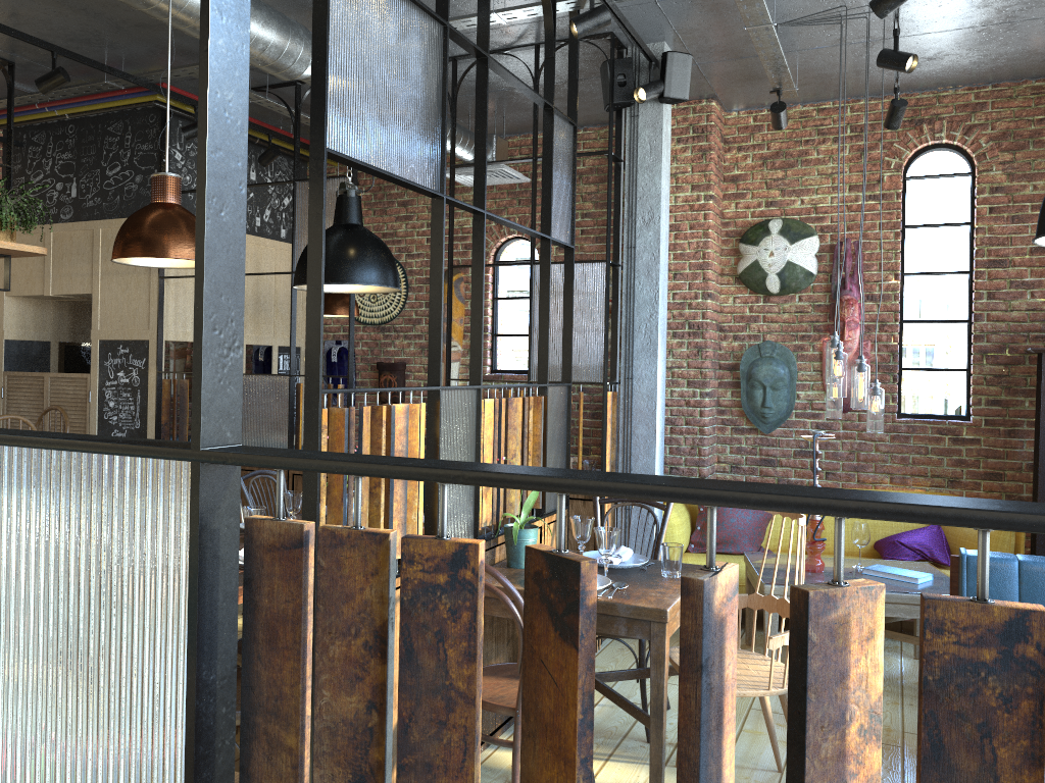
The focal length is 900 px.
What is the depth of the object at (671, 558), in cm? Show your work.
Endpoints: (672, 542), (670, 578)
Real size: about 13.5 cm
Size in the image = sqrt((672 - 670)^2 + (578 - 542)^2) = 36 px
Distance = focal length * real size / size in the image = 900 * 13.5 / 36 = 337.5 cm
